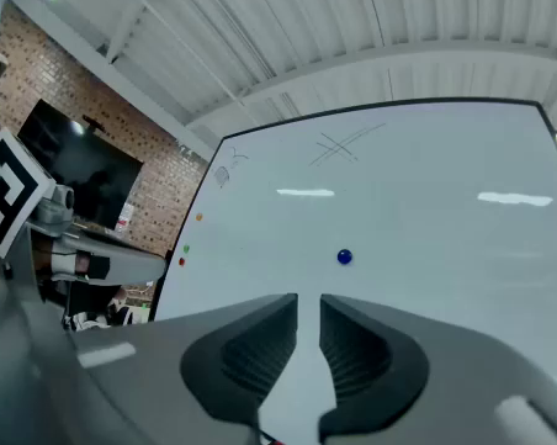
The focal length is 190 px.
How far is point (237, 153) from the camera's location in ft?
2.432

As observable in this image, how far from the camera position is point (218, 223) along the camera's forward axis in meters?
0.631

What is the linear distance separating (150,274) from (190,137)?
11.199 feet

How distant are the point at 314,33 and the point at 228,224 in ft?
5.925

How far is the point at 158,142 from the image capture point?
98.62 inches

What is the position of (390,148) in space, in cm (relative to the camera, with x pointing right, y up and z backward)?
(26.8, 17.7, -37.7)

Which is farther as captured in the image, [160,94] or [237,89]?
[160,94]

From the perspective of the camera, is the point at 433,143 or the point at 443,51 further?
the point at 443,51

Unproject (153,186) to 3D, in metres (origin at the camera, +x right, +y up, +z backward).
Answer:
(-1.884, 0.484, -2.554)

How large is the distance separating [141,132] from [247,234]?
294.1 centimetres

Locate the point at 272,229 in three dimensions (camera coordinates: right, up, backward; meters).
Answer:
(-0.015, -0.020, -0.488)

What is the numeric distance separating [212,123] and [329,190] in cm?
286.2

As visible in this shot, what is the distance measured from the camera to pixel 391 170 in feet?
1.178

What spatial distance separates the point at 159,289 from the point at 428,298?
90.0 cm

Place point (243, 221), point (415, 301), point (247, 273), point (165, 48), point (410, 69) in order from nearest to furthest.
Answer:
point (415, 301)
point (247, 273)
point (243, 221)
point (410, 69)
point (165, 48)

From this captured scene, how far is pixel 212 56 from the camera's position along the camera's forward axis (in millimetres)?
1613

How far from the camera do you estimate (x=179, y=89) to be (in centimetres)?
222.8

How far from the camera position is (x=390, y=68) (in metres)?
1.207

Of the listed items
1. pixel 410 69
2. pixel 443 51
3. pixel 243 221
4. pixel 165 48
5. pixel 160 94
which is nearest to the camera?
pixel 243 221

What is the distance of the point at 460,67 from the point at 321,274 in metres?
2.192

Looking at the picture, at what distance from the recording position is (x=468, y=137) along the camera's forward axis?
26.4 centimetres

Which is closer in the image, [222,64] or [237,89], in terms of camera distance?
[222,64]

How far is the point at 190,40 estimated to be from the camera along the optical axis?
4.707 ft
